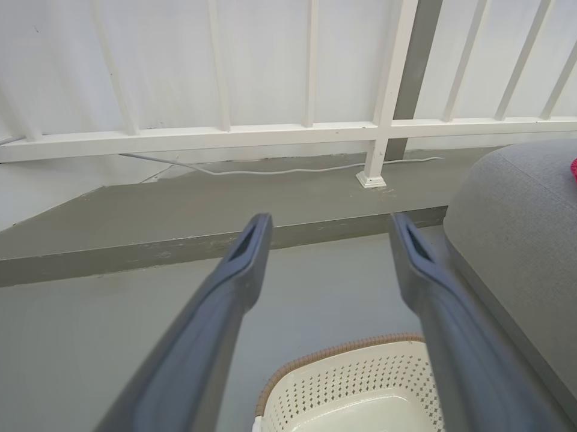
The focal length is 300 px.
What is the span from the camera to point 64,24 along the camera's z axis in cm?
62.4

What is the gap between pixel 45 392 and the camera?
504 mm

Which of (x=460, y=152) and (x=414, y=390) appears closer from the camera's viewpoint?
(x=414, y=390)

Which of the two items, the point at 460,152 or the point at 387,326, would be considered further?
the point at 460,152

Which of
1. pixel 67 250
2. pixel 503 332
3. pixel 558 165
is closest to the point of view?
pixel 558 165

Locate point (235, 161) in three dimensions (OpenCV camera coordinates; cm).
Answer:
(-17.1, -17.9, 97.2)

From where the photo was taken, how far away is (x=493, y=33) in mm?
817

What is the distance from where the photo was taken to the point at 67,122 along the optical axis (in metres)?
0.702

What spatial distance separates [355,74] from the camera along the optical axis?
2.946ft

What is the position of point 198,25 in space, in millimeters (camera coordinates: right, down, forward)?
(-230, -490, 748)

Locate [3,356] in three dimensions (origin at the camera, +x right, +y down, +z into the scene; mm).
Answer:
(-508, 252, 550)

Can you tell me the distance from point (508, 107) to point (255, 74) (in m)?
0.750

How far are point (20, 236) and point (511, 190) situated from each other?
1.005 meters

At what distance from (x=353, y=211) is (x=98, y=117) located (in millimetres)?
683

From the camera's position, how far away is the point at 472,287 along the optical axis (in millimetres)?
592

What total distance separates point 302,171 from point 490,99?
748mm

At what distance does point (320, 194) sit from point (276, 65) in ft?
1.320

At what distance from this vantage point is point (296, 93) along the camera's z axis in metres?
0.908

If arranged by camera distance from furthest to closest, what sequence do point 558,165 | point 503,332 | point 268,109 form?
point 268,109
point 503,332
point 558,165

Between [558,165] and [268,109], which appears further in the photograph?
[268,109]

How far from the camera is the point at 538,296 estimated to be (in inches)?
16.50

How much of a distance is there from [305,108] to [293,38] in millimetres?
272

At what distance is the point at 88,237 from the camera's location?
681 mm
